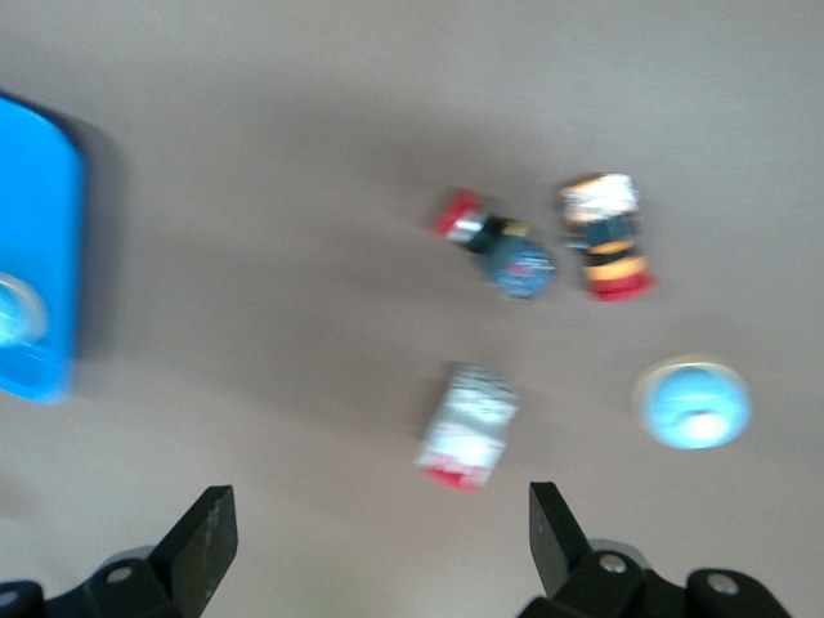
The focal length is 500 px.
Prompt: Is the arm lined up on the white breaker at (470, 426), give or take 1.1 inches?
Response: No.

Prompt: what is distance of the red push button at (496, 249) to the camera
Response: Approx. 12.8 inches.

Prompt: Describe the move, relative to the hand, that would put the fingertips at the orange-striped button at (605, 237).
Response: Right by 5.2 inches, up by 3.5 inches and forward by 6.1 inches.

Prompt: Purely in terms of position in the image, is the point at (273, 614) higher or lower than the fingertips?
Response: Lower.

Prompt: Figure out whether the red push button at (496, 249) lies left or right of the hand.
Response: Right.

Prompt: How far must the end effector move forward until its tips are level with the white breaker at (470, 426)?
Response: Approx. 6.7 inches.

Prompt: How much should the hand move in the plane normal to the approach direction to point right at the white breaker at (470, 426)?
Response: Right by 2.0 inches and down by 1.5 inches.

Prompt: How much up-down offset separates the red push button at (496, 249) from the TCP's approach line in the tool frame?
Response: Up by 3.2 inches.

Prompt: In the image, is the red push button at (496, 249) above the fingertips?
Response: Yes.

